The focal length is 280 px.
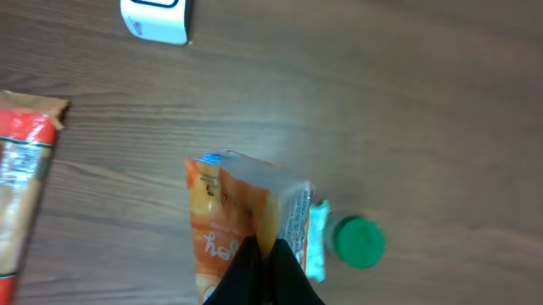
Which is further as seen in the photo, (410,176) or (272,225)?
(410,176)

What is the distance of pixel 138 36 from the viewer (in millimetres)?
434

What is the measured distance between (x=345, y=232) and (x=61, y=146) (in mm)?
431

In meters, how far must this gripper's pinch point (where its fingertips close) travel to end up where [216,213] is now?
0.023

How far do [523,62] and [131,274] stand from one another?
76.8cm

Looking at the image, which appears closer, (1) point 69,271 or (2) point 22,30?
(1) point 69,271

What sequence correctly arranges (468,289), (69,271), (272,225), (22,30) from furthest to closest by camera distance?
(468,289) > (22,30) > (69,271) > (272,225)

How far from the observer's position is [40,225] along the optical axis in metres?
0.396

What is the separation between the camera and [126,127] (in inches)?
16.67

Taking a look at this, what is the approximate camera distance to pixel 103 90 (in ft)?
1.398

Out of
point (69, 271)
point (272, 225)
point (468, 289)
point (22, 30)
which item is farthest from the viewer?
point (468, 289)

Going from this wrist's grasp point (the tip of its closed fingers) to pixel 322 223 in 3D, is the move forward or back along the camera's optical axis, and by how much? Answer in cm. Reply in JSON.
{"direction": "forward", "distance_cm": 32.4}

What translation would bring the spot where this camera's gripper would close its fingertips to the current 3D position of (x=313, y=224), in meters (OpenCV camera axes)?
(0.068, 0.076, 0.324)

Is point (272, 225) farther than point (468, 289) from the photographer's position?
No

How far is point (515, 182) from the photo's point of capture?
0.481 metres

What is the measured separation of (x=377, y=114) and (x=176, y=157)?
0.340 metres

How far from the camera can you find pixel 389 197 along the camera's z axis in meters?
0.455

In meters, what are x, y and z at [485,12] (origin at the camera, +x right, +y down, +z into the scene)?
(0.405, -0.261, 0.510)

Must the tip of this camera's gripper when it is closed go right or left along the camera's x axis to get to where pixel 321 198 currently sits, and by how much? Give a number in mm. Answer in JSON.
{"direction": "right", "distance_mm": 84}

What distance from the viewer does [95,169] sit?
412 mm

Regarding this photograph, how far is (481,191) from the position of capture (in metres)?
0.472

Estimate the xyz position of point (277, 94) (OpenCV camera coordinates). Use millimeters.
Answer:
(13, -94, 454)

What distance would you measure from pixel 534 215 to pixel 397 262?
26.7 cm

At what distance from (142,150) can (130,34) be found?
190mm

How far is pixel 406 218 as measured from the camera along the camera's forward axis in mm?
454

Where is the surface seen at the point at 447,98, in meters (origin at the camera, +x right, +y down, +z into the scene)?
(0.317, -0.094, 0.484)

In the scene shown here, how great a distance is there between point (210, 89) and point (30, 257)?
358 mm
